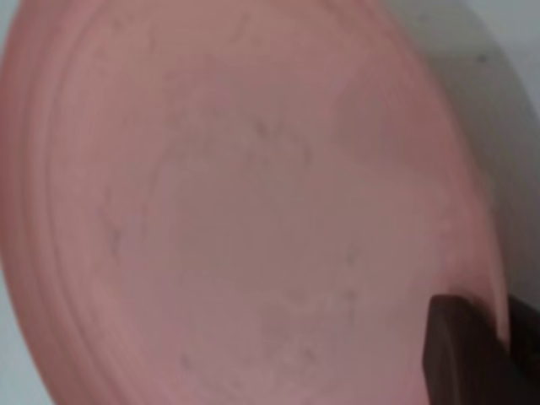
Question: Quick one: depth of the spot at (467, 69)?
Answer: 4.7 inches.

Question: The spot at (21, 369) vs the spot at (536, 215): is the first one nearer the camera?
Answer: No.

Question: Checking: how far is the spot at (517, 167) from my camera right now?
Answer: 4.6 inches.

Question: Looking at this photo, what's the depth of the spot at (528, 111)?
Answer: 4.4 inches.

Question: Identify the one closer to the camera: the spot at (427, 326) or the spot at (490, 382).
Answer: The spot at (490, 382).

